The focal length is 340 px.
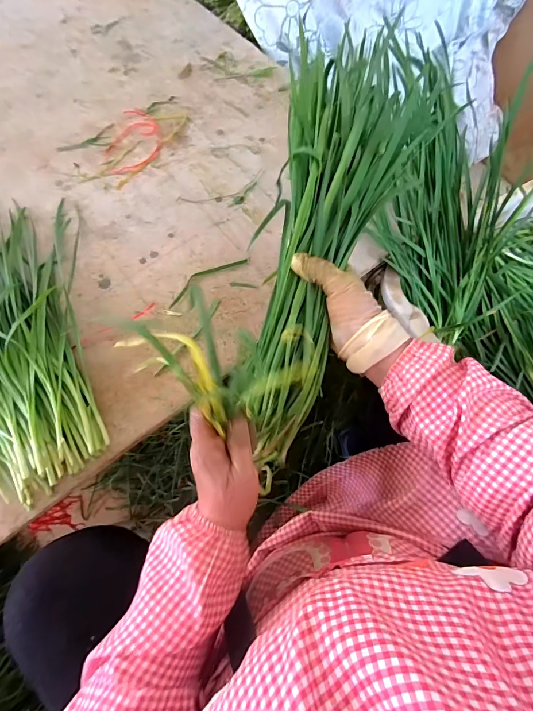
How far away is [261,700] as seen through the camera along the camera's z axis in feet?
0.577

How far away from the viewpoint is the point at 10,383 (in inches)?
15.89

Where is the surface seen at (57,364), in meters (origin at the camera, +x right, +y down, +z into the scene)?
(-0.253, 0.011, 0.413)

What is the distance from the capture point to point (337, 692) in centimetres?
17.2

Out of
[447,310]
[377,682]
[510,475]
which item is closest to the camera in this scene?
[377,682]

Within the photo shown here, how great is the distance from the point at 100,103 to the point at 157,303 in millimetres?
444

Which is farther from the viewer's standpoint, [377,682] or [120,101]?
[120,101]

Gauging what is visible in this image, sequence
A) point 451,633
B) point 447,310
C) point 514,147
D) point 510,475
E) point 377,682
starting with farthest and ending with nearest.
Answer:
point 514,147, point 447,310, point 510,475, point 451,633, point 377,682

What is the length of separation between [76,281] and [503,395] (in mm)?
538

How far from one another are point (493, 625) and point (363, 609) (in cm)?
7.7

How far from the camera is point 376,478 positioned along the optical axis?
0.401m

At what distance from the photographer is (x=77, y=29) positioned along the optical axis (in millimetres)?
708

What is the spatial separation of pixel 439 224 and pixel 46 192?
0.616 metres

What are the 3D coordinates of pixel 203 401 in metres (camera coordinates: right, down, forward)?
(-0.051, 0.037, 0.276)

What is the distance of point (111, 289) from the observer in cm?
49.4

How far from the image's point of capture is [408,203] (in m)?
0.469

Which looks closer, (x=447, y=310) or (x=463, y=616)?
(x=463, y=616)

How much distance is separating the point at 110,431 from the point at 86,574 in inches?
6.20

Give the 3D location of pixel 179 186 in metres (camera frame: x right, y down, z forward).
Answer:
(-0.141, -0.273, 0.552)

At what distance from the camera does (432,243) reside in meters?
0.491

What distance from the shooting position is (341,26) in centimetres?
69.0

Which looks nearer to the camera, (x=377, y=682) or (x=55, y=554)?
(x=377, y=682)

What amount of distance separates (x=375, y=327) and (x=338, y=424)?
1.347ft
